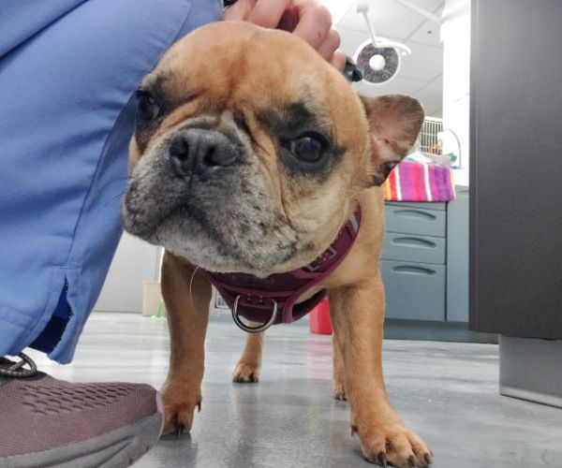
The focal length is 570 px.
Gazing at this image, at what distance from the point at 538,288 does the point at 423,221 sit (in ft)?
7.05

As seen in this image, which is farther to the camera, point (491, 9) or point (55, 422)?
point (491, 9)

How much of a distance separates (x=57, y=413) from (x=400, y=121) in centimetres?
67

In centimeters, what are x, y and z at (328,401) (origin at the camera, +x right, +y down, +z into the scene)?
(9, 32, 110)

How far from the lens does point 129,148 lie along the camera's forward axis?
29.2 inches

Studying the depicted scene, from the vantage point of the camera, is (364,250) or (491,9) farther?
(491,9)

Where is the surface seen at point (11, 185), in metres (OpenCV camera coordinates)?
(-0.27, -0.05, 0.57)

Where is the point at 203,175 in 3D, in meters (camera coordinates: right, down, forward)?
(-0.08, -0.06, 0.62)

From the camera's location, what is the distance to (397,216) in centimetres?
323

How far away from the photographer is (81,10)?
0.63 metres

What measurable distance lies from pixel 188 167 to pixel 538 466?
541mm

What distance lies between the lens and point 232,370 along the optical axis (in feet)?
4.87

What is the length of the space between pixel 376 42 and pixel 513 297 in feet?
9.67

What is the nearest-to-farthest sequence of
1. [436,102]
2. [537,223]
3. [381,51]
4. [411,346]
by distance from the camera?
[537,223]
[411,346]
[381,51]
[436,102]

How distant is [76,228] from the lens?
0.61m

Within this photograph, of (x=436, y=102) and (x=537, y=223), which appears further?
(x=436, y=102)

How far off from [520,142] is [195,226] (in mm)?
818

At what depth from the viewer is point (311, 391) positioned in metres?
1.19

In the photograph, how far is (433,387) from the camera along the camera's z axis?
1.32m

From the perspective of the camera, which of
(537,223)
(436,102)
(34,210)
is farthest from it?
(436,102)

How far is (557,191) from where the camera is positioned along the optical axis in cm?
110

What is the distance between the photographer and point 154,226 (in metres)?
0.66

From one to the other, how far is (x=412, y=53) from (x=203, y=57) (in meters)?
4.99
